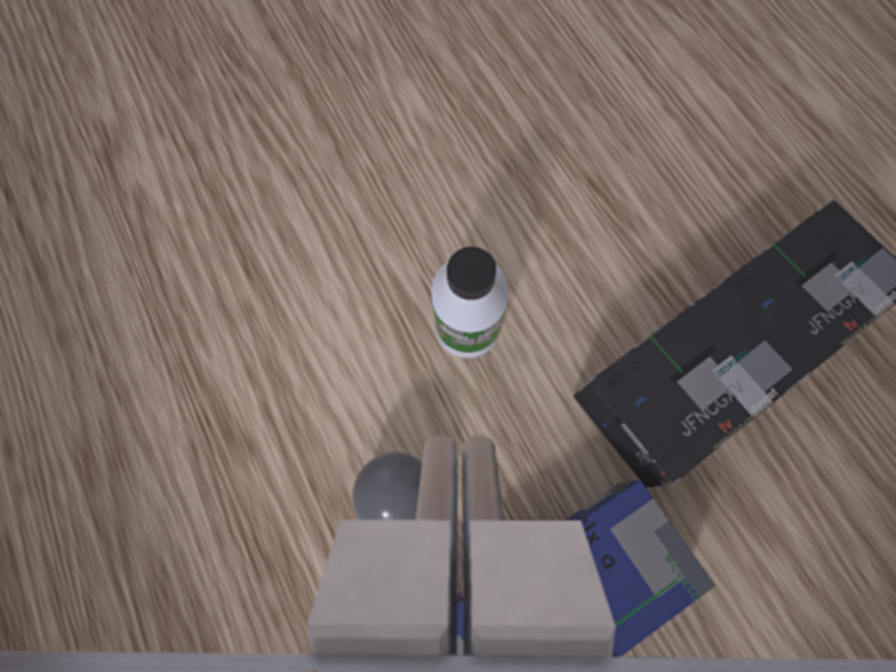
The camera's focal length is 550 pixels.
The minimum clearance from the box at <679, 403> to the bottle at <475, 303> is 71 mm.
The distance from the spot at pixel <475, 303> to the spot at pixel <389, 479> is 123 mm.
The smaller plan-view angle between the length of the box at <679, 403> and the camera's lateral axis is 36°.
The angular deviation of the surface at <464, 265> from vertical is 90°.
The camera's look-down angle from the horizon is 73°.
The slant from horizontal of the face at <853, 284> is 0°.
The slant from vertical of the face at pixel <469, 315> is 30°.
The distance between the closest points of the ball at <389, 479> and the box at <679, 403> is 120 mm.
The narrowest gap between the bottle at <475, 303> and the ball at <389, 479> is 84 mm.
